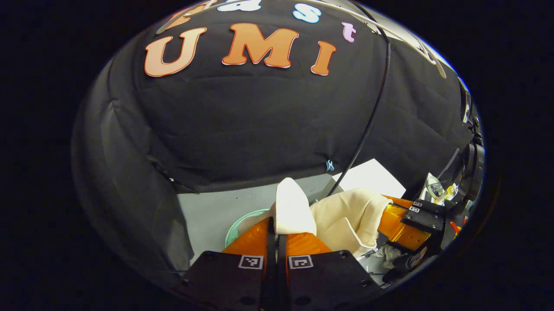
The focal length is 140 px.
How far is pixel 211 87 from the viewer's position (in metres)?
0.546

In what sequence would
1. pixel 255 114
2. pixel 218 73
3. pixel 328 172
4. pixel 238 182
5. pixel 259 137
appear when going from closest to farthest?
pixel 218 73, pixel 255 114, pixel 259 137, pixel 238 182, pixel 328 172

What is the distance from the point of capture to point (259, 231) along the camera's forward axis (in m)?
0.097

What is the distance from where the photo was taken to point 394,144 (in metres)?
0.877

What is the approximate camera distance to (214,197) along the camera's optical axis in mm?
1075

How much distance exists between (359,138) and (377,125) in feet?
0.994

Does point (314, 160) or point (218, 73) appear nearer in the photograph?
point (218, 73)

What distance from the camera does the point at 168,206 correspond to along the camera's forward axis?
28.40 inches

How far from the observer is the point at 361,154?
121.3 centimetres

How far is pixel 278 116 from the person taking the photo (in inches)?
31.85

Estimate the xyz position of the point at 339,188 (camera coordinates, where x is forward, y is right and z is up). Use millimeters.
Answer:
(593, 296, -167)

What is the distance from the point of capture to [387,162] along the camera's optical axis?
0.971 meters

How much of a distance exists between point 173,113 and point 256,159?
67.4cm

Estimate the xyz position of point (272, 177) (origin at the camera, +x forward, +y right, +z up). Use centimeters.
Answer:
(123.7, -4.0, -20.0)

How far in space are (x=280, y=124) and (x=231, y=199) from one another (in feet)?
2.651

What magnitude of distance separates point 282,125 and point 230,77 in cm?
47.3

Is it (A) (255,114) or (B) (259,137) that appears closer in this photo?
(A) (255,114)

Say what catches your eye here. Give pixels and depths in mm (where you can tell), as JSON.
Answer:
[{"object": "black cloth wall", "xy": [242, 121], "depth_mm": 751}, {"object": "thin black cable", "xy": [378, 99]}, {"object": "cream-white soft cotton garment", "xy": [346, 218]}, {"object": "grey floor", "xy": [207, 211], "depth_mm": 955}]
